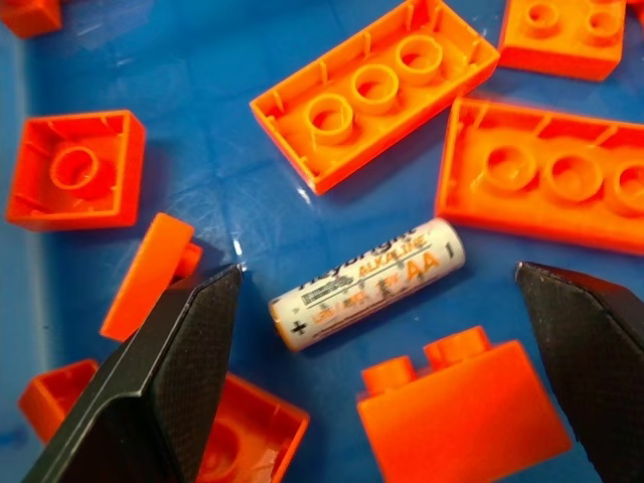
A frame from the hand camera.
To make space for a caption beside the battery at (408, 262), away from the orange brick at (559, 37), should the image be padded on the right or left edge?
left

Picture a shutter sliding up over the image from the bottom. Which gets covered first: the orange brick at (559, 37) or the battery at (408, 262)?
the battery

If the wrist camera were aimed at the battery at (408, 262), which way should it pan to aim at the orange brick at (559, 37), right or left?
right

If the image is revealed gradually from the bottom up, which of the orange brick at (559, 37) or the battery at (408, 262) appears last?
the orange brick

